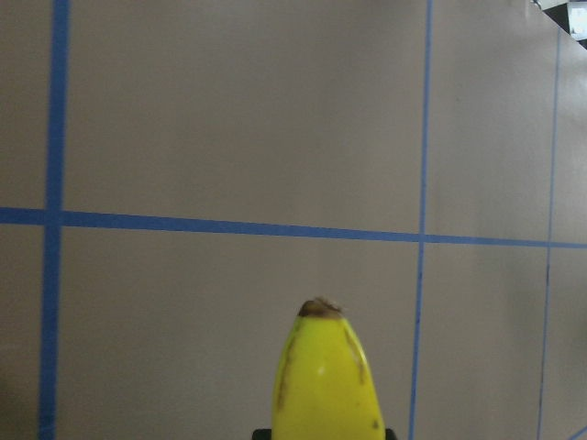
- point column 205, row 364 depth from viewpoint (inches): 13.6
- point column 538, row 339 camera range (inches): 29.6
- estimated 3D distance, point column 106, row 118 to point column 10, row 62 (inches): 2.4
